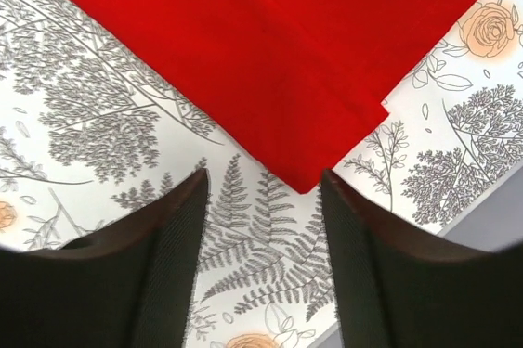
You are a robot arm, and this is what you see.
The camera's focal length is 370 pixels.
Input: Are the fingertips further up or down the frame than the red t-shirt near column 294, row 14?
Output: Down
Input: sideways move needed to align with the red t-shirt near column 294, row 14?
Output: 1.4 centimeters right
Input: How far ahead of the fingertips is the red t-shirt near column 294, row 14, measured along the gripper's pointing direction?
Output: Approx. 7.2 centimeters
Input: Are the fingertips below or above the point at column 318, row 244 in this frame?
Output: Above
